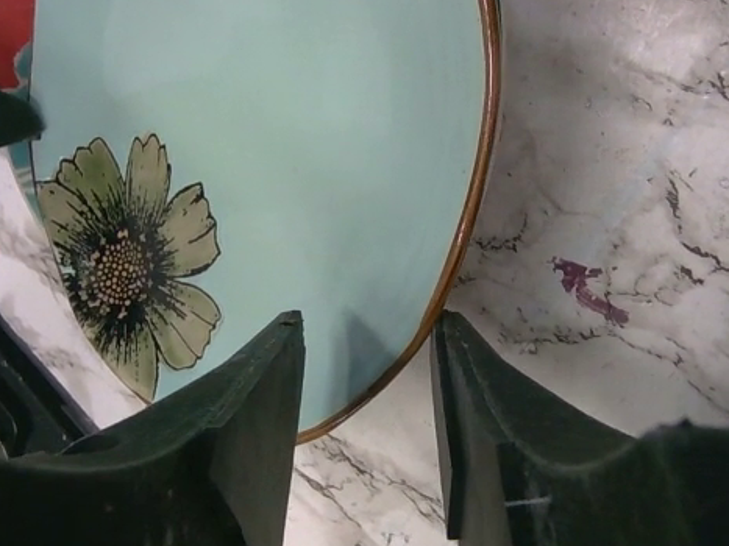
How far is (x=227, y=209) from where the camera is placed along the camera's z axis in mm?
194

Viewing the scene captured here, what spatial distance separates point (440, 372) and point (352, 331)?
0.034 meters

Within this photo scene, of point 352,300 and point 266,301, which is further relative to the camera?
point 266,301

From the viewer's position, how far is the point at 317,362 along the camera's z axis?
0.166 metres

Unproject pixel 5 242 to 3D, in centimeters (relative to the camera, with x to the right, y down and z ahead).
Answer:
(-19.2, -1.7, 33.4)

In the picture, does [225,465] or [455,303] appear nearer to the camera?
[225,465]

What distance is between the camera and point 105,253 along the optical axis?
227 millimetres

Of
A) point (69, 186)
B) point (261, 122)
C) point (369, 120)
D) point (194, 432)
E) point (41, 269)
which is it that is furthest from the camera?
point (41, 269)

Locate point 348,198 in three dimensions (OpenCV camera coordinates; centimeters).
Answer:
(-0.4, -2.0, 16.2)

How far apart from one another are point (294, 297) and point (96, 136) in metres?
0.110

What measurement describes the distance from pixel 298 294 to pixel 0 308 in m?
0.254

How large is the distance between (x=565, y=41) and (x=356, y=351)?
0.337 ft

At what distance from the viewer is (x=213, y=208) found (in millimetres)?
197

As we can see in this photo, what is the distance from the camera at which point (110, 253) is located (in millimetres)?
226

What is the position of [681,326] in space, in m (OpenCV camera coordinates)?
(0.086, 0.015, 0.163)

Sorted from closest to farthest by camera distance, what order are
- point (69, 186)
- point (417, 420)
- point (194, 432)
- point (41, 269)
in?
point (194, 432) → point (417, 420) → point (69, 186) → point (41, 269)

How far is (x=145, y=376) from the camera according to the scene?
0.212 m

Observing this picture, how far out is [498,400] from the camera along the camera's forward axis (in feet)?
0.293

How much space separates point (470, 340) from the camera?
4.72 inches

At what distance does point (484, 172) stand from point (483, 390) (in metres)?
0.053

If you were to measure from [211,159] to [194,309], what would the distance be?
49mm

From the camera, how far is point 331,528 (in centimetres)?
24.6

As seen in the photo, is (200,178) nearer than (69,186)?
Yes
